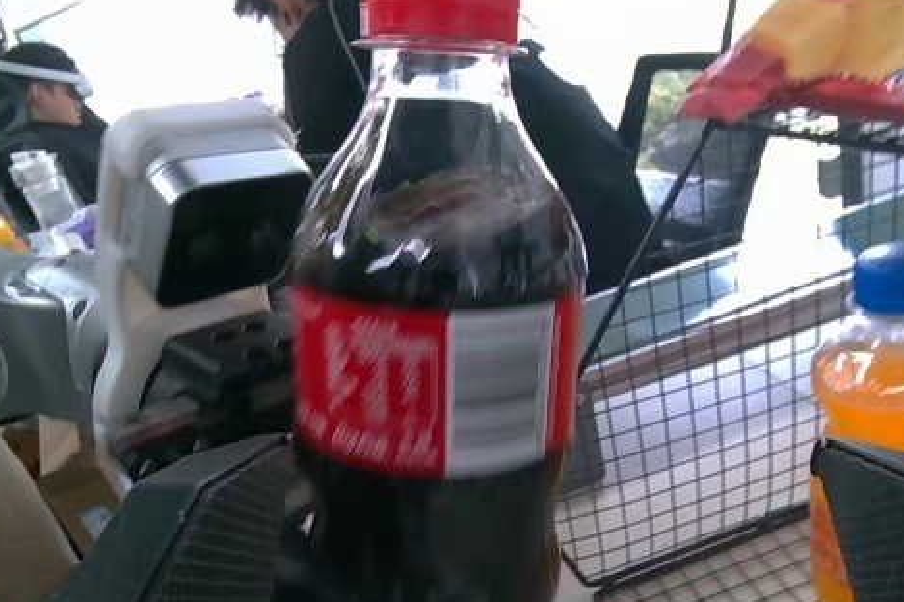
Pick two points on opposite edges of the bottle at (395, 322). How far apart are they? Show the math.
Real size ≈ 5.6 cm
Opposite edges: (293, 322), (579, 322)
Size in the image = 579 - 293 = 286 px
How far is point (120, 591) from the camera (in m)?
0.063
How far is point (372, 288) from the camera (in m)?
0.134
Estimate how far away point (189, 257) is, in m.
0.184
